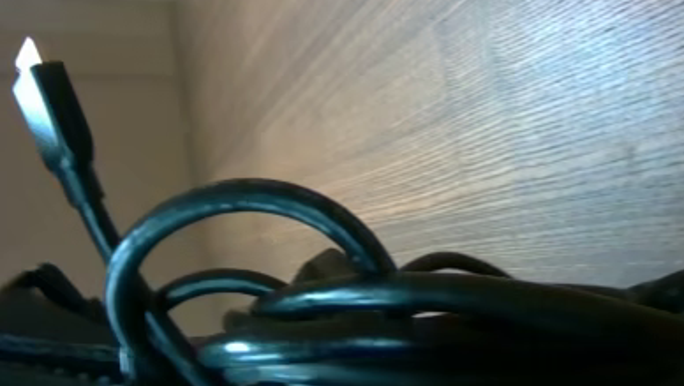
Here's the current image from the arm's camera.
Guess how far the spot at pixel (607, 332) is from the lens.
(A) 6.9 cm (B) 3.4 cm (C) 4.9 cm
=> A
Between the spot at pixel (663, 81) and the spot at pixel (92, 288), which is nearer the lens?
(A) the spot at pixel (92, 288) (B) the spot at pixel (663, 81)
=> B
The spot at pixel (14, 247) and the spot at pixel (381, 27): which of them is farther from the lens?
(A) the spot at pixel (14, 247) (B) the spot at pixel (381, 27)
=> A
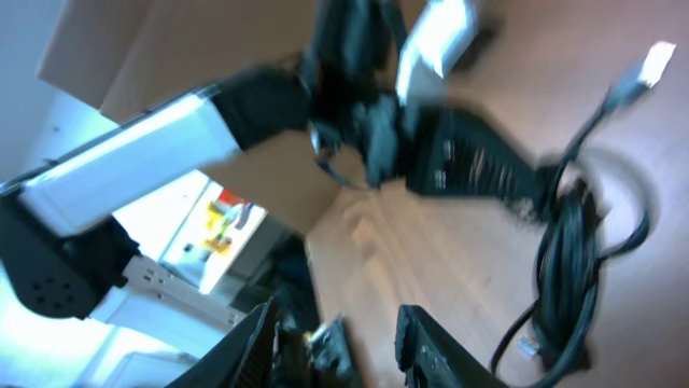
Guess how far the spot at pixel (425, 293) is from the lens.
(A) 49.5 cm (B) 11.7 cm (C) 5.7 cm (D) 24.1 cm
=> A
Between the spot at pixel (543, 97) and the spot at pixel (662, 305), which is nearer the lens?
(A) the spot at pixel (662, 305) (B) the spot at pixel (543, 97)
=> A
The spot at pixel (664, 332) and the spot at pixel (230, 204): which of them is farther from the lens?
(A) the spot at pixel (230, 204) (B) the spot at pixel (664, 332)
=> A
